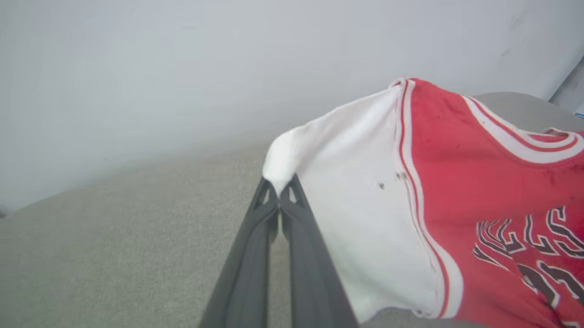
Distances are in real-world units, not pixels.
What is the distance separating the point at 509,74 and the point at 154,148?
3.377ft

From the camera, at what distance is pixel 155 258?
0.789ft

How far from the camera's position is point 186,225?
0.27 metres

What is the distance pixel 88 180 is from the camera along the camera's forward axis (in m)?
0.49

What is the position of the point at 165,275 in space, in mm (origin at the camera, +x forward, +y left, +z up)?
(227, 129, -122)

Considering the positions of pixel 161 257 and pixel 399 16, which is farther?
pixel 399 16

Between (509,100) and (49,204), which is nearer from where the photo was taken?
(49,204)

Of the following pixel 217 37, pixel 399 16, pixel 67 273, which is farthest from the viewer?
pixel 399 16

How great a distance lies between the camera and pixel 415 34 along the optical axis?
487 millimetres

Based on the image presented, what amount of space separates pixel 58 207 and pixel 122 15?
0.30 metres

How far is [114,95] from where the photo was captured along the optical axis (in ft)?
1.30

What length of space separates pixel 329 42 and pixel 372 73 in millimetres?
139

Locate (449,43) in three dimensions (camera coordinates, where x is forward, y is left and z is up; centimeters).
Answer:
(52.6, -38.6, 28.1)

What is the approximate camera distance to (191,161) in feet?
1.20

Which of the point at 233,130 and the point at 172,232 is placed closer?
the point at 172,232

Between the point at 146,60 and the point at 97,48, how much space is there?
0.231 feet

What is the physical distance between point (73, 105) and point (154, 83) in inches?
5.97

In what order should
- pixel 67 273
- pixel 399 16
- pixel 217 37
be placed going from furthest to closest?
pixel 399 16
pixel 217 37
pixel 67 273

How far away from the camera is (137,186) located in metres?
0.33

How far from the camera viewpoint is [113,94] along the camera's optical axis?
15.60 inches

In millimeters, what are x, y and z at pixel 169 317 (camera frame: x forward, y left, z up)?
(199, 111, -147)

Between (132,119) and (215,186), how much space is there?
26.5 centimetres

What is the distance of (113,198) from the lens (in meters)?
0.31
